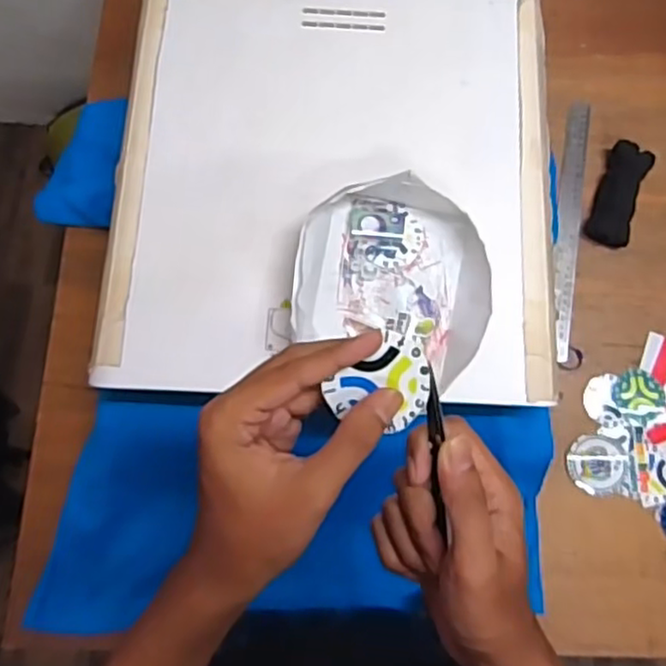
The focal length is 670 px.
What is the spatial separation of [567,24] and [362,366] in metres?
0.691

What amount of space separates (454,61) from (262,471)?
0.459 metres

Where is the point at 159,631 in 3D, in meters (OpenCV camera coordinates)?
(-0.085, 0.144, 0.360)

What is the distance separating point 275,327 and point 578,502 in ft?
1.250

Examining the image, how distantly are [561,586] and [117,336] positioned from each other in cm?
49.7

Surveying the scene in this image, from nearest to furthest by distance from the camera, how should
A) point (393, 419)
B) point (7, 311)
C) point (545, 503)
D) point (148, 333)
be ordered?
point (393, 419)
point (148, 333)
point (545, 503)
point (7, 311)

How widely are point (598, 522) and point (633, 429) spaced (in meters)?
0.105

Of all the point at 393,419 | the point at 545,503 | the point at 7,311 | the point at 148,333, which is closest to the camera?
the point at 393,419

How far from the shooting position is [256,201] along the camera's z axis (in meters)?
0.608

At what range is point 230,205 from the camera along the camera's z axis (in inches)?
23.95

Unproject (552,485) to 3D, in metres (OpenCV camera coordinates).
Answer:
(0.229, 0.154, 0.728)

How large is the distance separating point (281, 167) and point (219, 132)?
69 millimetres

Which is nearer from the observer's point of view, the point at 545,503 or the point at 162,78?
the point at 162,78

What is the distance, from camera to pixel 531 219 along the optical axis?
607 mm

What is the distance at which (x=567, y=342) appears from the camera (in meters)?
0.758

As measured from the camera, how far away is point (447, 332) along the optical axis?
590mm

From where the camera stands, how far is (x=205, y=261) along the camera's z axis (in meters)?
0.600

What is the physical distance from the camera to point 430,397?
366 millimetres

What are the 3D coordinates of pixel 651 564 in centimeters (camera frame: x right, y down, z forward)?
(32.8, 23.2, 73.0)

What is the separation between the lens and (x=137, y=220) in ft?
1.983

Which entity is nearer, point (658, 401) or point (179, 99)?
point (179, 99)

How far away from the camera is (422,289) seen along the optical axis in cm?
58.9
